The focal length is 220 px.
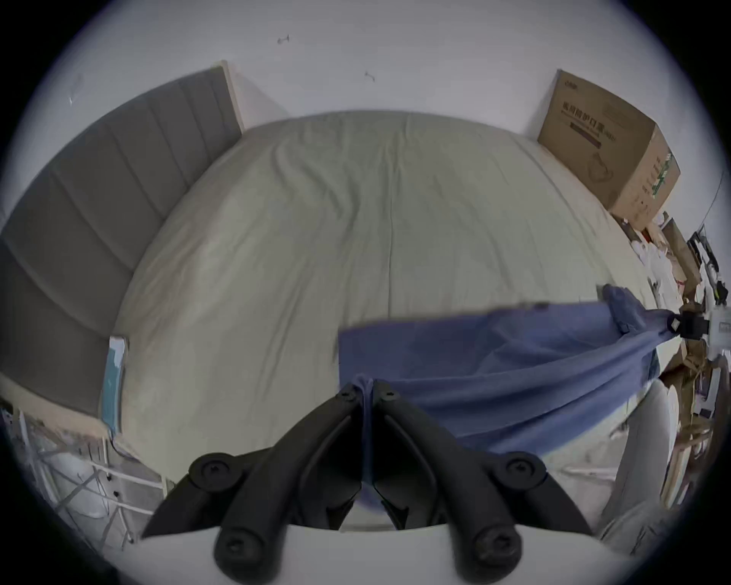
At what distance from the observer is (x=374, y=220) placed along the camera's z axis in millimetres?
317

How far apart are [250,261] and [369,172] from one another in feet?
0.942

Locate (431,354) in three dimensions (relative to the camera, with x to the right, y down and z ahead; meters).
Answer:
(0.066, 0.062, 0.208)

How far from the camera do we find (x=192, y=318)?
23.5 centimetres

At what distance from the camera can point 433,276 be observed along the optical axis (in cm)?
26.5

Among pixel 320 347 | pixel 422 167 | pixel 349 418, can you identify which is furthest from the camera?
pixel 422 167

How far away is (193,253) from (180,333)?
0.151 m

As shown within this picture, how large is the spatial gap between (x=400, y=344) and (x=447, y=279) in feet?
0.355

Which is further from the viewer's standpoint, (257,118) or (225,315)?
(257,118)

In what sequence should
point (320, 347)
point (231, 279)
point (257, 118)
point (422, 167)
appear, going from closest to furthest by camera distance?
point (320, 347) < point (231, 279) < point (422, 167) < point (257, 118)

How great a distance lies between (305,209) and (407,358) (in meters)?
0.279

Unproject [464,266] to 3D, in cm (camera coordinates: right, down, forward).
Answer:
(13.4, -3.7, 27.4)

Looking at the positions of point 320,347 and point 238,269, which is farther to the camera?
point 238,269

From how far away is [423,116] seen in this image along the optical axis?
67.3cm

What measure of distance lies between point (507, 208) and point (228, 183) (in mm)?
626

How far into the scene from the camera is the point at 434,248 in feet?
0.948

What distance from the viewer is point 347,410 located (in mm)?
79

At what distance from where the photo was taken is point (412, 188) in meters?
0.366

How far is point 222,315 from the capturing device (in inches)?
9.39

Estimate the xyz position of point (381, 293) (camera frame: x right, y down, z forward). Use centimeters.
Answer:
(1.8, 0.0, 25.3)

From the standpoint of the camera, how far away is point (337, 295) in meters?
0.252

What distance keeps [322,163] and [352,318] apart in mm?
375

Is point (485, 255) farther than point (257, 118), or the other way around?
point (257, 118)
